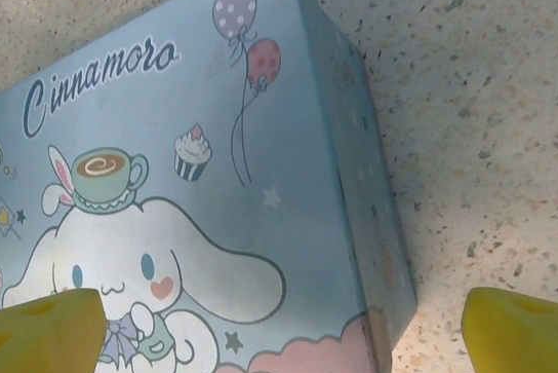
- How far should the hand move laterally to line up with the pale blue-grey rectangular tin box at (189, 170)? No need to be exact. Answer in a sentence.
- The lateral move that lines the hand up with the pale blue-grey rectangular tin box at (189, 170) is 1 inch left.
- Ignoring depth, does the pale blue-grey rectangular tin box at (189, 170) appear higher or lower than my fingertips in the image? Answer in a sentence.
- In the image, the pale blue-grey rectangular tin box at (189, 170) appears higher than the fingertips.
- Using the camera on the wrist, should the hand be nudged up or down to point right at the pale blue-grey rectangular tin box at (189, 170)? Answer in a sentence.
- To line up on the pale blue-grey rectangular tin box at (189, 170), the camera view shows the gripper should go up.
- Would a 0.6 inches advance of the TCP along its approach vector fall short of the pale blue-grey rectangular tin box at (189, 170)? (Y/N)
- Y.
